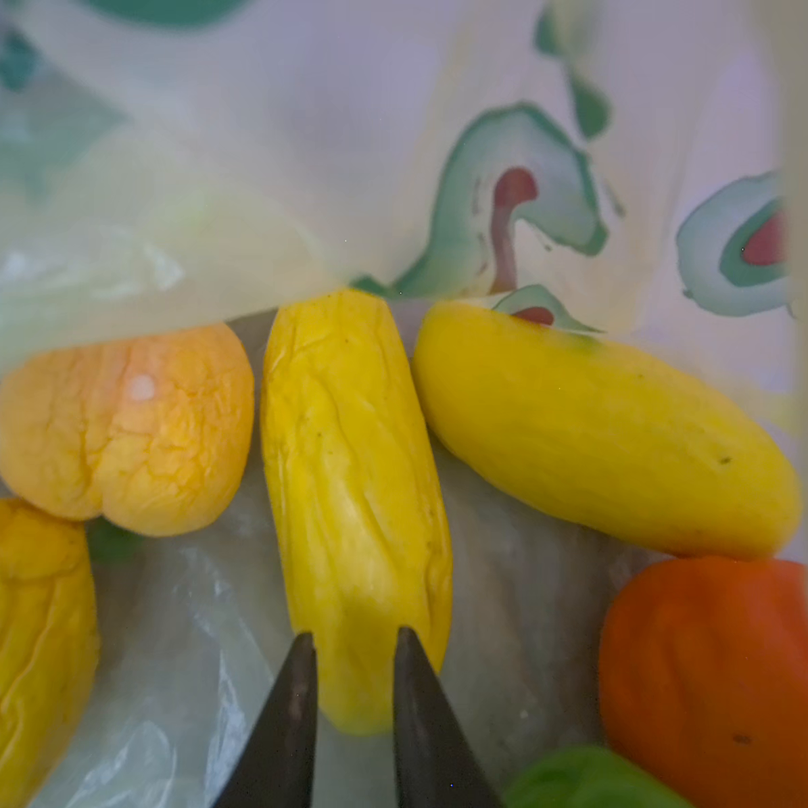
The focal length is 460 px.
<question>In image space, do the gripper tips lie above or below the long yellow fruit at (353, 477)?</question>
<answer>Below</answer>
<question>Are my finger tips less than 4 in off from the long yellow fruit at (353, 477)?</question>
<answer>Yes</answer>
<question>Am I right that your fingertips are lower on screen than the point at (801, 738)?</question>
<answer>No</answer>
